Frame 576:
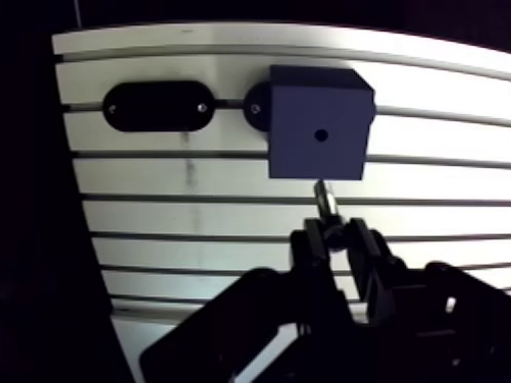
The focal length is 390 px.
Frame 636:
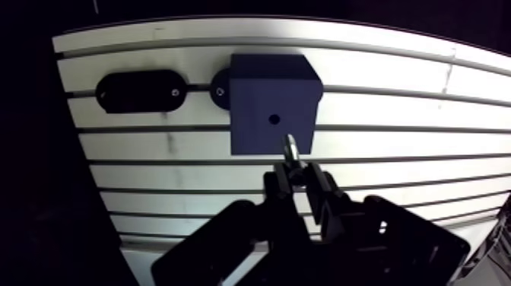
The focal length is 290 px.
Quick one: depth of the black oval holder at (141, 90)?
About 29 cm.
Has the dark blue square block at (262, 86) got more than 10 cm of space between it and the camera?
Yes.
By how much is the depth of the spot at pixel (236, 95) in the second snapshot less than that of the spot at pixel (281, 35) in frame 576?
8 cm.
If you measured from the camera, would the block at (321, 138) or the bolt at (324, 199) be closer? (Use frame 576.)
The bolt.
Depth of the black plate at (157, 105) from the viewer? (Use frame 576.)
About 33 cm.
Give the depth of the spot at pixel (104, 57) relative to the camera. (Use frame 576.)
About 33 cm.
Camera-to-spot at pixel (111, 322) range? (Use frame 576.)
About 49 cm.
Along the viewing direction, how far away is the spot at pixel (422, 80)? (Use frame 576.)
About 33 cm.
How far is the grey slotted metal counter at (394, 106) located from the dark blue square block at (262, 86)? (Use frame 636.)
About 19 cm.
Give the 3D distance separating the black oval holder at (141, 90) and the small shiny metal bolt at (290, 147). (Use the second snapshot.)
About 18 cm.
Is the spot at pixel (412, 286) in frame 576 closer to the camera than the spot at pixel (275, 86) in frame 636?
Yes.
